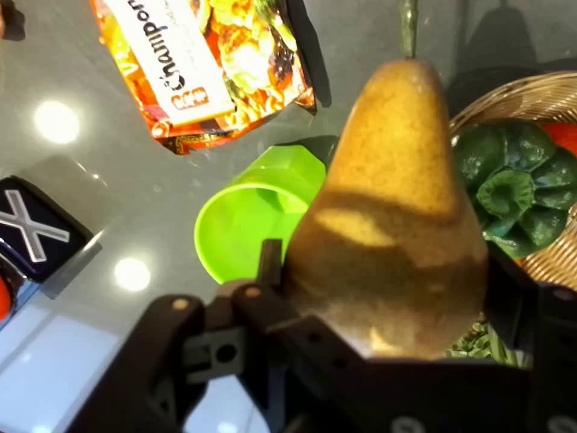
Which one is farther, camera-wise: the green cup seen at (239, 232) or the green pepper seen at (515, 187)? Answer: The green cup sits farther back.
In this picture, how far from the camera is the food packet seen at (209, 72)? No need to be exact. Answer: Roughly 32 centimetres.
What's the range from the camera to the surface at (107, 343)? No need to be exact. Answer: The surface at (107, 343) sits about 52 centimetres away.
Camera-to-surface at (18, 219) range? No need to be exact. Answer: Looks like 40 centimetres.
